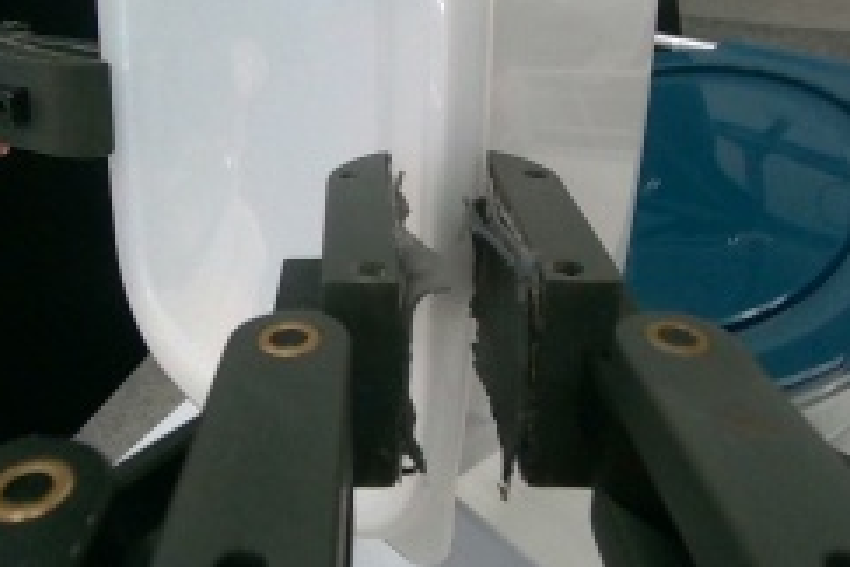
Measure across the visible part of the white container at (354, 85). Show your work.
True size ≈ 12.7 cm
Edge pixels: (116, 104), (650, 63)
Size in pixels = √((650 − 116)² + (104 − 63)²) = 536 px
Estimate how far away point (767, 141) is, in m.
0.231
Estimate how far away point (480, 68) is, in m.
0.098
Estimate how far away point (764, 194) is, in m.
0.221
